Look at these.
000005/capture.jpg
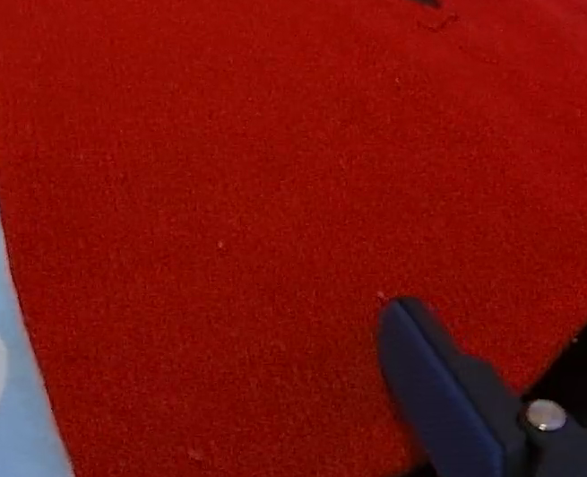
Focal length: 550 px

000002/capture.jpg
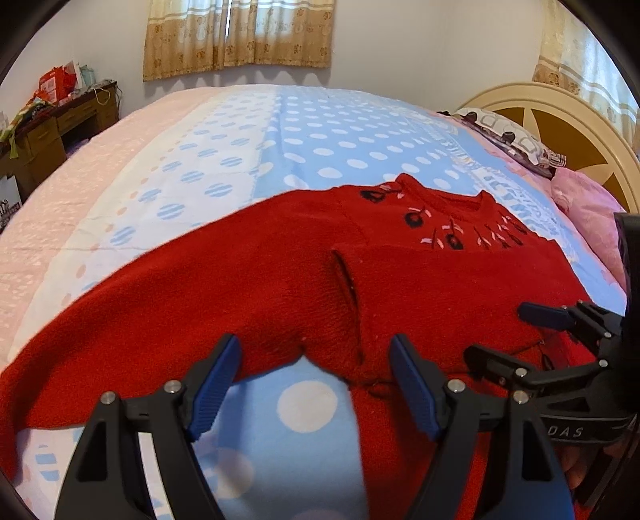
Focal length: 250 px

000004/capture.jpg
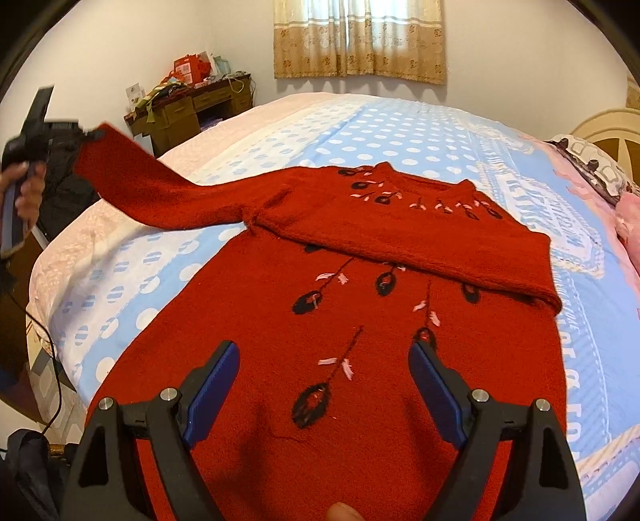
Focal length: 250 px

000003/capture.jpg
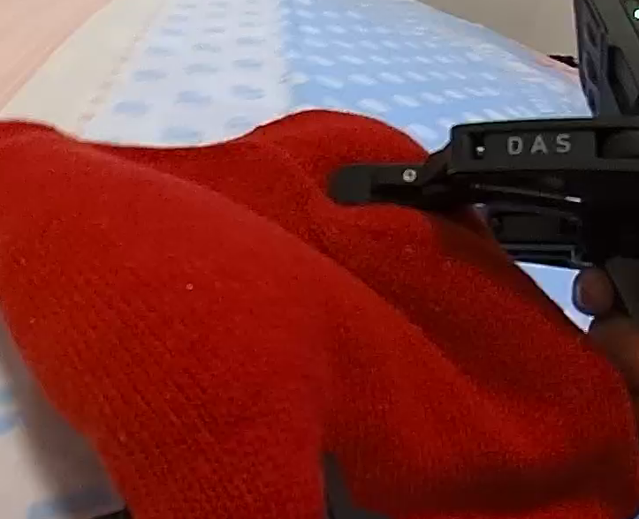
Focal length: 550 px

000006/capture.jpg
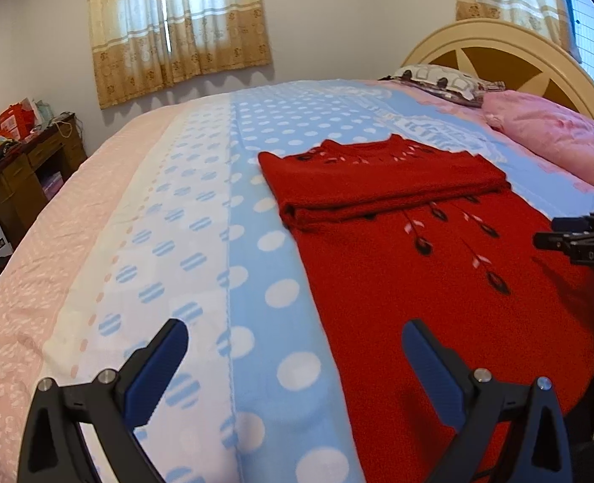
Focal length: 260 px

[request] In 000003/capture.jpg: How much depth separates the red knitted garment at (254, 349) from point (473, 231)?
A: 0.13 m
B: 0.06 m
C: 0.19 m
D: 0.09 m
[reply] D
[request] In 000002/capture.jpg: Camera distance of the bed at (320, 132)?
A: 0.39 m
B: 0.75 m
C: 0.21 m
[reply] A
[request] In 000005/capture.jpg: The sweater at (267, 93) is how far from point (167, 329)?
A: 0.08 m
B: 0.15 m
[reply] A
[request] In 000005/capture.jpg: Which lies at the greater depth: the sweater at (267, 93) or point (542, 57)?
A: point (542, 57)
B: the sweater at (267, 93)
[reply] A
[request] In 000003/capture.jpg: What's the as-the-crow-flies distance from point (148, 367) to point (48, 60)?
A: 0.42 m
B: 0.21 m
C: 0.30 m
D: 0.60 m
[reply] A
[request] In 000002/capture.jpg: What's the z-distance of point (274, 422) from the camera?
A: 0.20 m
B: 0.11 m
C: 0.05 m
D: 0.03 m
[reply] B
